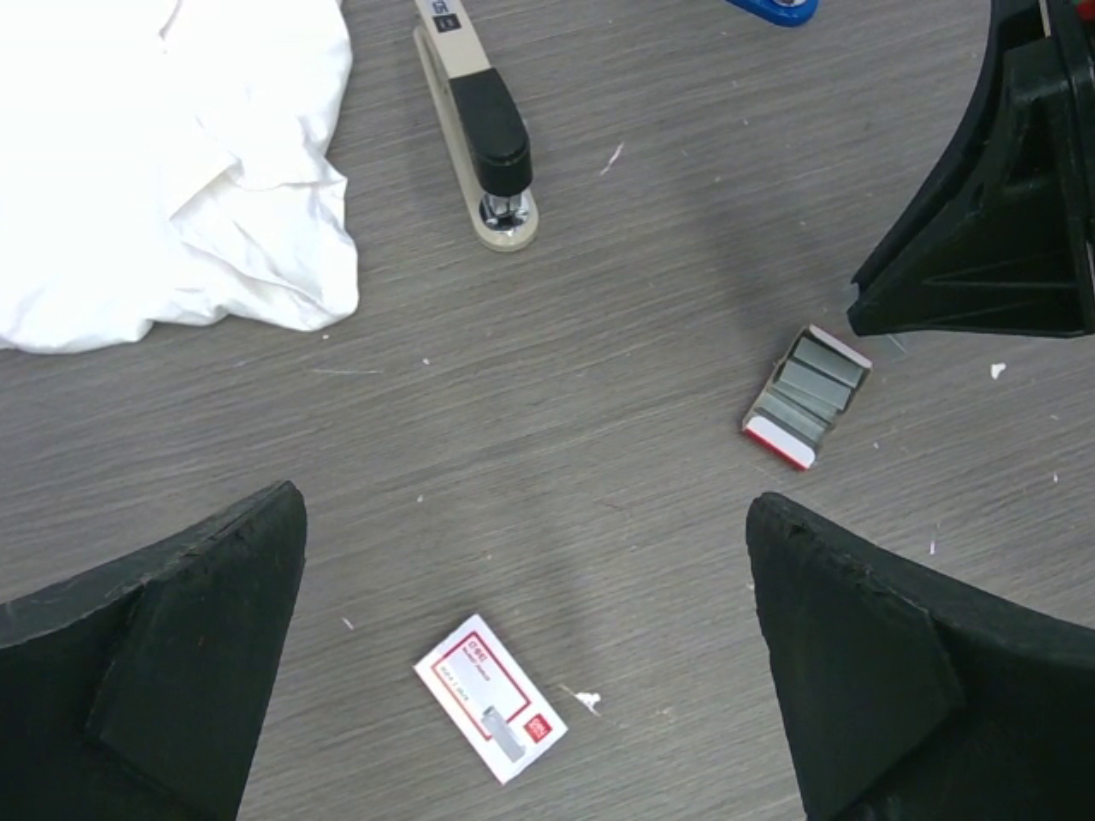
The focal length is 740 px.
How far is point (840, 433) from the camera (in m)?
0.386
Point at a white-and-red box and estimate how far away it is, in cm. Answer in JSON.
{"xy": [510, 726], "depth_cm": 33.8}
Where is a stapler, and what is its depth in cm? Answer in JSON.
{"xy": [481, 120], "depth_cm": 35.3}
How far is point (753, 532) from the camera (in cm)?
14.4
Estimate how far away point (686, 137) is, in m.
0.427
